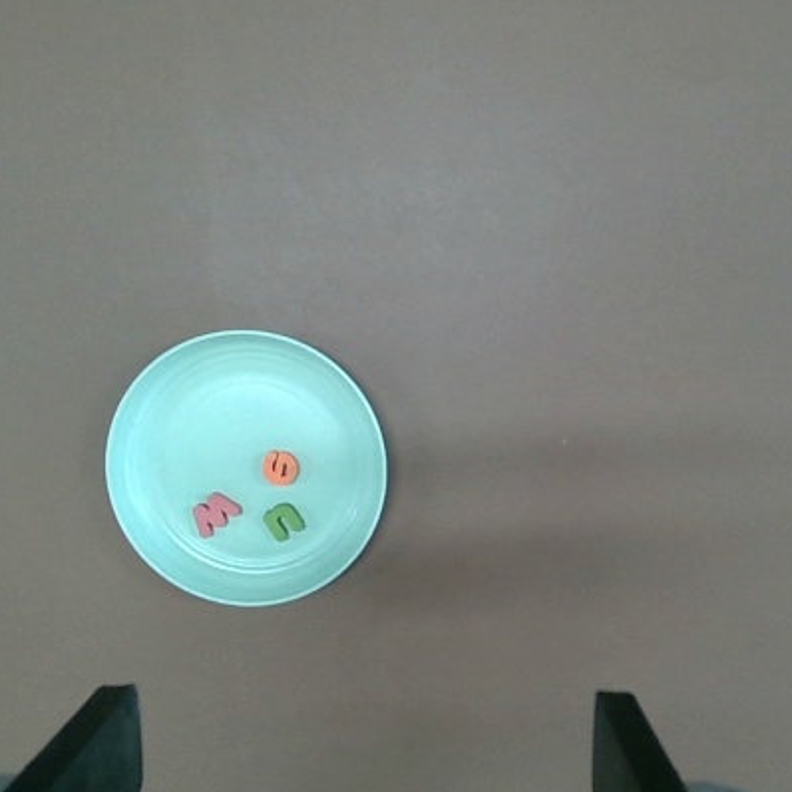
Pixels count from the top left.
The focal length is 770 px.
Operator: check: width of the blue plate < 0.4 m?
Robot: yes
